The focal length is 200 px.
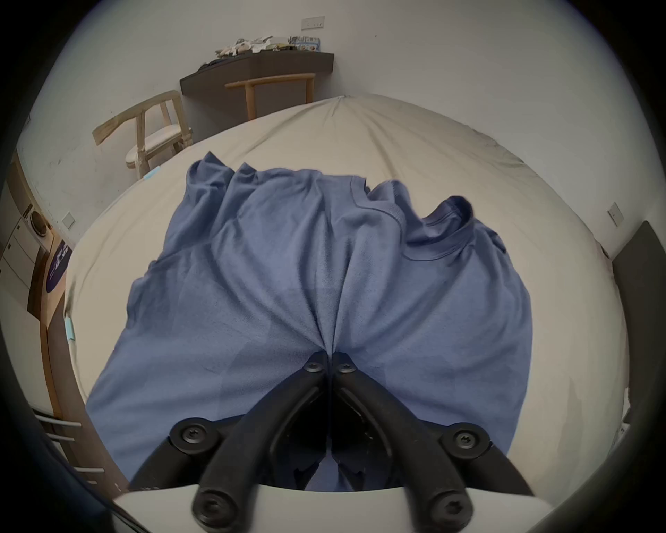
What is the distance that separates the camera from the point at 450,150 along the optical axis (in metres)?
0.413

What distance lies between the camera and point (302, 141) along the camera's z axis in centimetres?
33.8

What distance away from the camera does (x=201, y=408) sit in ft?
0.341

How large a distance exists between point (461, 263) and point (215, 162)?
370 mm

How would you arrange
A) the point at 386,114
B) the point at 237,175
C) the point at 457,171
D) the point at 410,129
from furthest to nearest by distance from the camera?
1. the point at 386,114
2. the point at 410,129
3. the point at 457,171
4. the point at 237,175

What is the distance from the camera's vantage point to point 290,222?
0.646ft

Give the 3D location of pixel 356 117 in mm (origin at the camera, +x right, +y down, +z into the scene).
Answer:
(68, -434, 464)

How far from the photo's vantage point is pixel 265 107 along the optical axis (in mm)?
1047

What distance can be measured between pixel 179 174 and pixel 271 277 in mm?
328

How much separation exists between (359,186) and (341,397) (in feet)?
0.696

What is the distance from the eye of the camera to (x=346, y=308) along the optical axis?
142mm

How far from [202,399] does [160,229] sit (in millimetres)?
224

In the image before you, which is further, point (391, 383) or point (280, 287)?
point (280, 287)

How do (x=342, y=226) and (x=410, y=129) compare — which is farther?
(x=410, y=129)

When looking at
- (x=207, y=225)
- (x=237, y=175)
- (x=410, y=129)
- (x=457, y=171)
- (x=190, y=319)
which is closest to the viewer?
(x=190, y=319)

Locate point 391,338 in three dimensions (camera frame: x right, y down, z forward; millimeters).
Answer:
(46, 55, 144)

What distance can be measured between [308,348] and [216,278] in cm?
10.6

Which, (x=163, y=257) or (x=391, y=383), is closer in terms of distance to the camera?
(x=391, y=383)

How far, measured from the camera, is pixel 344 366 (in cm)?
9.6

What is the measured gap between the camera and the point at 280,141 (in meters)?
0.337

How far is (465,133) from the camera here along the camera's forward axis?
0.600 m

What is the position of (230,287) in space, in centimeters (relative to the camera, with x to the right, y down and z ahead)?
(-9.2, 1.7, 16.1)

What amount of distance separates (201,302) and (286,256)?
3.54 inches
